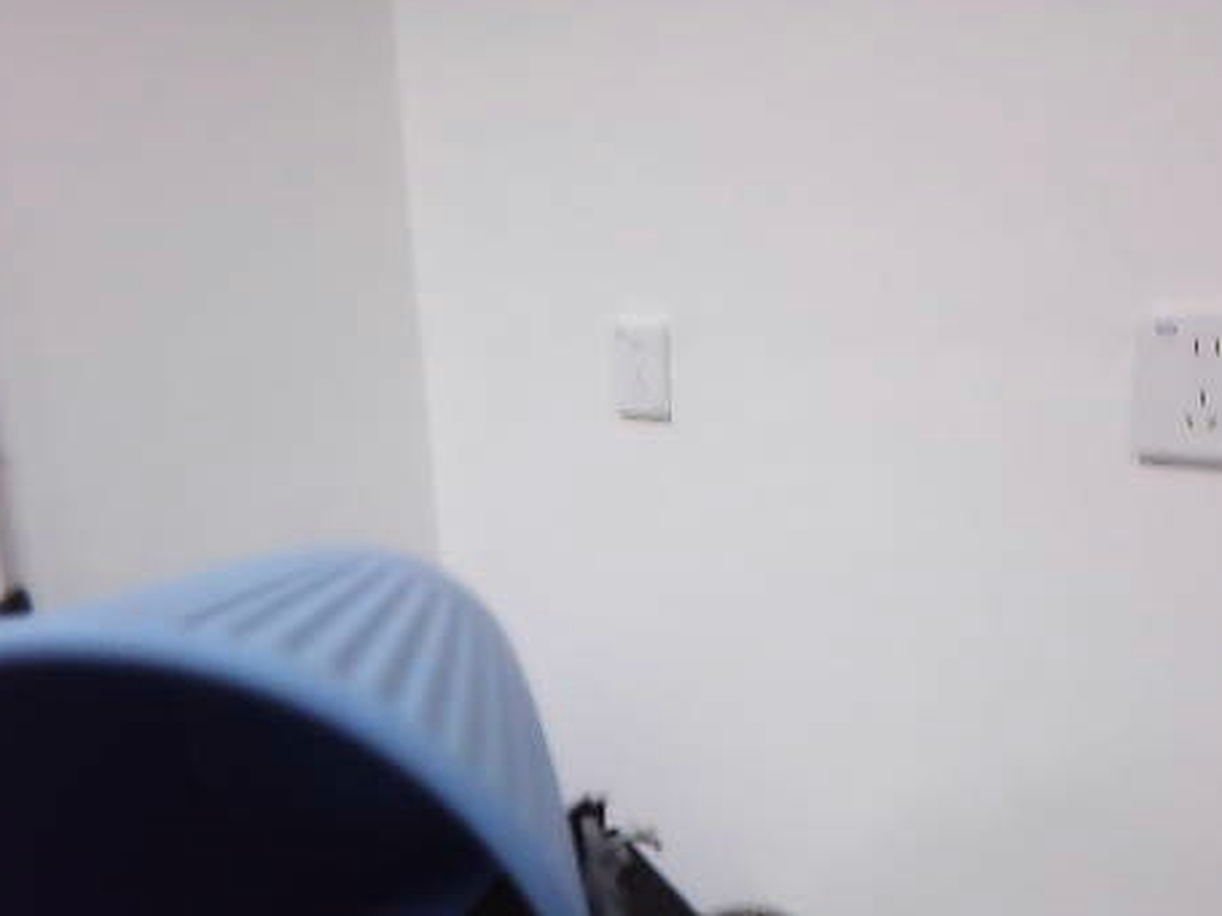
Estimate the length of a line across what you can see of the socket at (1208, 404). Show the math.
Actual span ≈ 8.7 cm
Edge pixels: (1204, 469), (1214, 311)
Span in pixels = sqrt((1214 - 1204)^2 + (469 - 311)^2) = 158 px
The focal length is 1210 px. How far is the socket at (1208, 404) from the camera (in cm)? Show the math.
Depth = focal length * actual span / span in pixels = 1210 * 8.7 / 158 = 66.6 cm
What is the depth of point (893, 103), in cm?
80.3
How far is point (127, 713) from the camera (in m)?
0.162
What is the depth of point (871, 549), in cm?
91.0
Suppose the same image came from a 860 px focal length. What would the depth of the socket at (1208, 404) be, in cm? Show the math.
Depth = focal length * actual span / span in pixels = 860 * 8.7 / 158 = 47.4 cm
